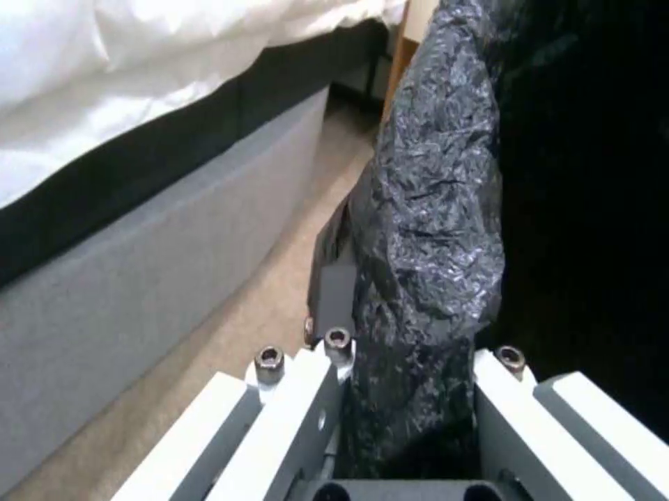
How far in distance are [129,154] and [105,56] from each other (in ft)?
0.380

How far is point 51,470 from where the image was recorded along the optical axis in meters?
0.350

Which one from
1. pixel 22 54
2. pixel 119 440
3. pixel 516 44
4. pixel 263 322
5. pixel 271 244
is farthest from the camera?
pixel 271 244

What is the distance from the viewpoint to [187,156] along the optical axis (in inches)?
16.09

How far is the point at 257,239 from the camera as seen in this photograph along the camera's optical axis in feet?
1.942

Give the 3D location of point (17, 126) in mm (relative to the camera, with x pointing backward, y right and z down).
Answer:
(-187, -178, -53)

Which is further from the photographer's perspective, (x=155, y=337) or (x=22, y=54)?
(x=155, y=337)

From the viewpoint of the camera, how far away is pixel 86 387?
1.184 ft

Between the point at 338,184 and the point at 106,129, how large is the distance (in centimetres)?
69.6

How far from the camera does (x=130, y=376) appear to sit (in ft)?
1.370

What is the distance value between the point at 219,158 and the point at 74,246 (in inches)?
8.07

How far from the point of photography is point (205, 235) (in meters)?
0.457

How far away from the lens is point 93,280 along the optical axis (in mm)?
324

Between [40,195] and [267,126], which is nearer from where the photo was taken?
[40,195]

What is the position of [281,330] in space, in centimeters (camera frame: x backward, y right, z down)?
(-54.4, -8.9, 9.4)

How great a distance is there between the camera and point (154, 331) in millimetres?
428

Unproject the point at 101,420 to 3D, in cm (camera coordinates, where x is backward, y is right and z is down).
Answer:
(-39.3, -27.6, 14.8)

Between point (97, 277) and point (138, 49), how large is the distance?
0.180 m

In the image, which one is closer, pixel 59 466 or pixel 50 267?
pixel 50 267

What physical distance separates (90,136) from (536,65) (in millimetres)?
281

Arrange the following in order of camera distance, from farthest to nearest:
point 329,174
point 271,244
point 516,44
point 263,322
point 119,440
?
point 329,174
point 271,244
point 263,322
point 119,440
point 516,44

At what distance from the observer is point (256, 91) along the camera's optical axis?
1.686 ft

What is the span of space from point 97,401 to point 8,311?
0.151 metres
